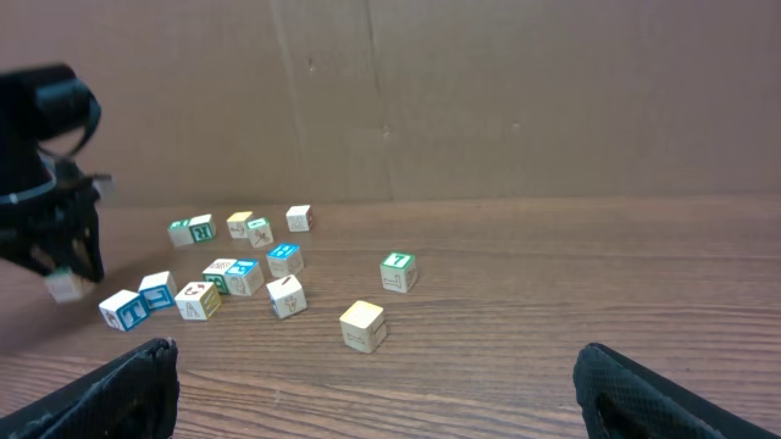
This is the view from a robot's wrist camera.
How far must the fingertips go to be at the pale cube at (364, 328)?

Approximately 10.0 inches.

